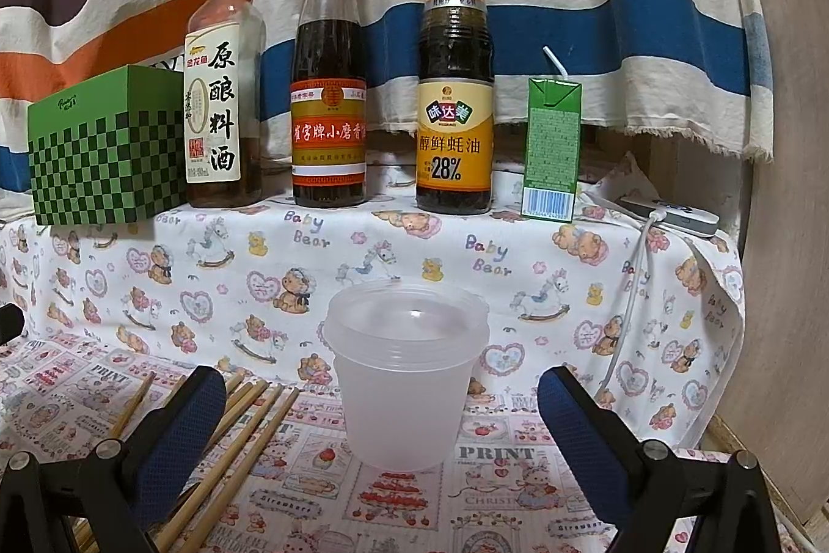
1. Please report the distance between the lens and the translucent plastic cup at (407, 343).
Around 183 millimeters.
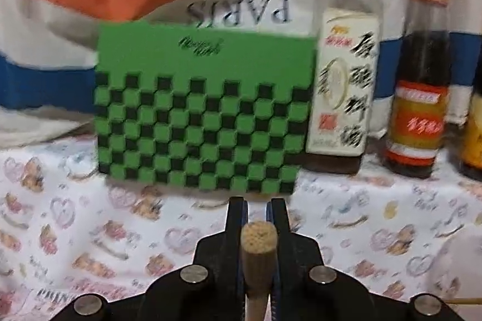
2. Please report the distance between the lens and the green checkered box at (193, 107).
Around 265 millimeters.
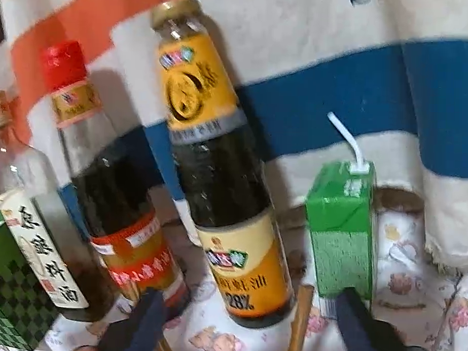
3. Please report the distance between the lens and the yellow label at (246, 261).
Around 210 millimeters.
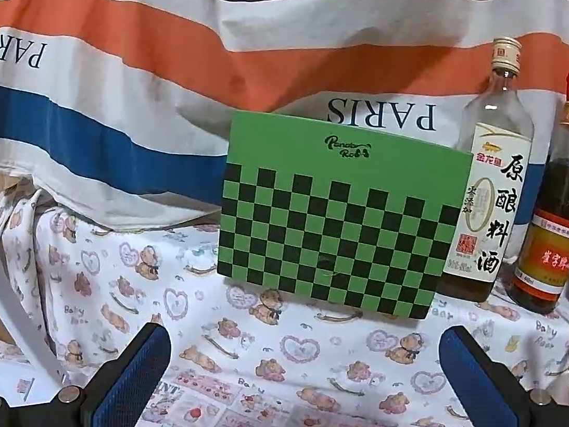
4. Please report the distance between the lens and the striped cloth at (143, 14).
Around 219 millimeters.
